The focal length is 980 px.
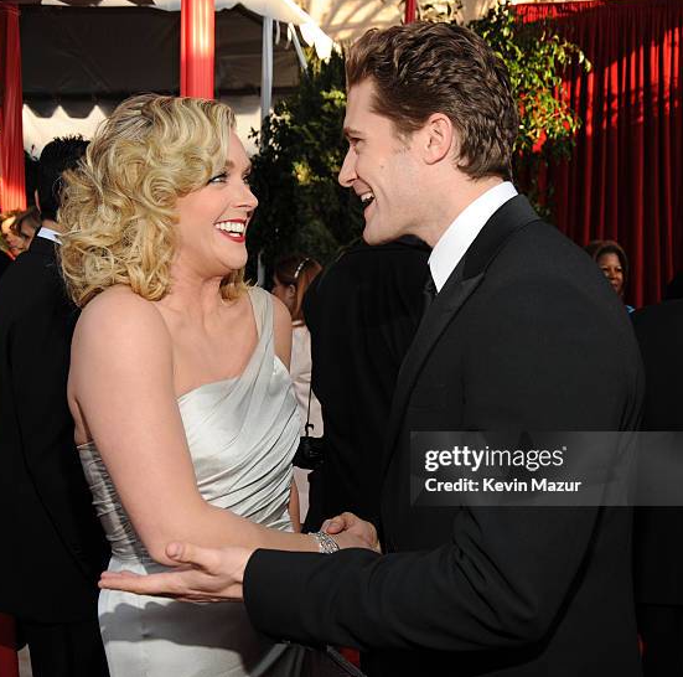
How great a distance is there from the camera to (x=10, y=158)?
7669mm

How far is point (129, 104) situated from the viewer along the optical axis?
192cm

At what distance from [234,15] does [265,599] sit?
26.2 feet

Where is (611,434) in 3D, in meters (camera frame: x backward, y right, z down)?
(-1.11, 0.31, 0.11)

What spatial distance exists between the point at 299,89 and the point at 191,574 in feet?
17.7

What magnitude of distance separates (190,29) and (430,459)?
103 inches

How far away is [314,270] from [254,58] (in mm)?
4575

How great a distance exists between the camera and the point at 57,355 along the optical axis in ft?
7.77

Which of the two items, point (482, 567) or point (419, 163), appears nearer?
point (482, 567)

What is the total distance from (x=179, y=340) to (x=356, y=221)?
416cm

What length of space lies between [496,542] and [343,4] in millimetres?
10009

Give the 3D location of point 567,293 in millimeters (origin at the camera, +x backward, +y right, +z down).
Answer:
(-1109, 256, -51)

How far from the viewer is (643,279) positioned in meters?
8.90

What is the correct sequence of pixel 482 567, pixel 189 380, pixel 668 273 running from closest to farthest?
pixel 482 567 < pixel 189 380 < pixel 668 273

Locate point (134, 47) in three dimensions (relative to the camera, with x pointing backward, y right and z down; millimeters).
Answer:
(-8804, -1861, -2613)

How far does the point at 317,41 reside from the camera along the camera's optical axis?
7927 millimetres

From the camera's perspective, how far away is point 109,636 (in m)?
1.85

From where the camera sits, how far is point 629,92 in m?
8.82

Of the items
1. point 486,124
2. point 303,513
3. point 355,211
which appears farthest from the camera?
point 355,211

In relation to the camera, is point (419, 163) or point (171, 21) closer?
point (419, 163)

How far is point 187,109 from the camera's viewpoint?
190 centimetres

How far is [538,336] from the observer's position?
106 cm

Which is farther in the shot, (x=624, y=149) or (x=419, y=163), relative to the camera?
(x=624, y=149)
